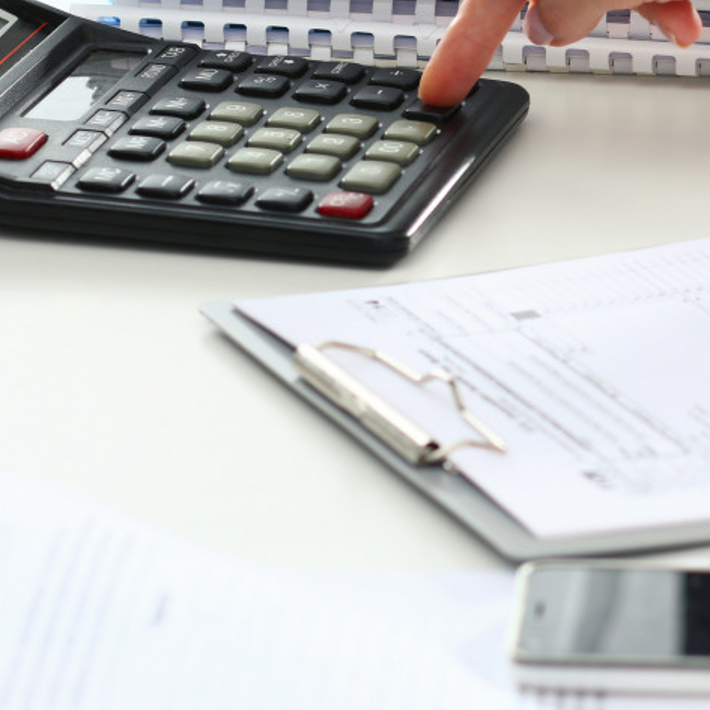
Input: How far off is the calculator at (130,131) from whoever took this picture?
A) 703 millimetres
B) 76 millimetres
C) 159 millimetres
D) 335 millimetres
Output: A
Input: distance from camera to pixel (677,528)?
A) 311 millimetres
B) 558 millimetres
Output: B
Input: Let me check the distance from the calculator at (130,131) to the clipboard at (494,519).
A) 207 millimetres
B) 143 millimetres
Output: A
Input: So how far away from us is the clipboard at (494,519) in this picture?
A) 1942 millimetres
B) 560 millimetres
C) 1283 millimetres
D) 847 millimetres
Output: B
Input: Compute the depth of the spiral-bound notebook at (603,50) in camera coordinates.
A) 509 millimetres
B) 795 millimetres
Output: B
Input: Can you tell if the metal clipboard clip at (388,412) is more than 300 millimetres away from the camera?
A) No
B) Yes
Output: B
